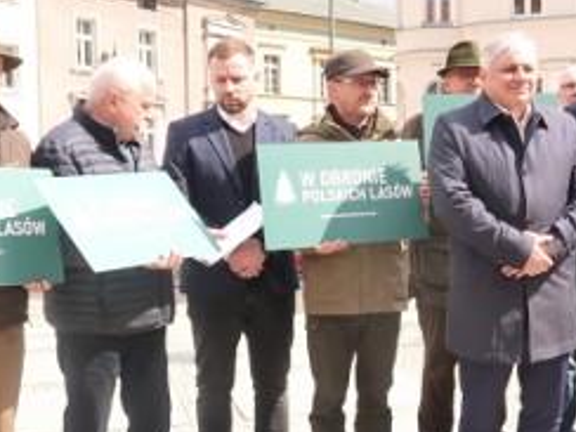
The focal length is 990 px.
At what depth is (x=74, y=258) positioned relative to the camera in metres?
4.55

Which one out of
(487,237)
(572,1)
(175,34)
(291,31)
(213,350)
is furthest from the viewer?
(291,31)

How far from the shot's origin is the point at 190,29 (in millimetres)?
44919

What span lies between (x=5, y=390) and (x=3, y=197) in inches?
32.9

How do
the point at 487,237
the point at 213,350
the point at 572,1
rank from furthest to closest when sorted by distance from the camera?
the point at 572,1 > the point at 213,350 > the point at 487,237

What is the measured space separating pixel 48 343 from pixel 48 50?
89.5 feet

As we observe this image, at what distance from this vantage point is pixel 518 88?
4.46m

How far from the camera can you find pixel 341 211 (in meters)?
4.78

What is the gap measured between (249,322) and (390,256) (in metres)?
0.82

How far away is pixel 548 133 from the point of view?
4.51 meters

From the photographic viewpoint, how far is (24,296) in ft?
14.8

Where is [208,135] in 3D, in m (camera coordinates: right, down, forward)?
(-0.38, -0.40, 5.12)

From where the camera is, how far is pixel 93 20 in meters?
40.7

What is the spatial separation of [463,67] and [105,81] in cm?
217

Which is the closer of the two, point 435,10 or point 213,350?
point 213,350

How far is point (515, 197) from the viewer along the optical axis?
442 centimetres

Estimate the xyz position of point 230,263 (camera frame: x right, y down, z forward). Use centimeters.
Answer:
(-27, 23, 490)

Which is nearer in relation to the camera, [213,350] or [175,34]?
[213,350]

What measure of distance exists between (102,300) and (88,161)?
0.62 meters

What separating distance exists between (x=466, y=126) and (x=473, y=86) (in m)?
1.42

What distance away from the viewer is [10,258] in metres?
4.34

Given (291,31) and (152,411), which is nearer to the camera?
(152,411)

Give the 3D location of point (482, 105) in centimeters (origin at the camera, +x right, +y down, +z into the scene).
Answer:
(91, -52, 456)
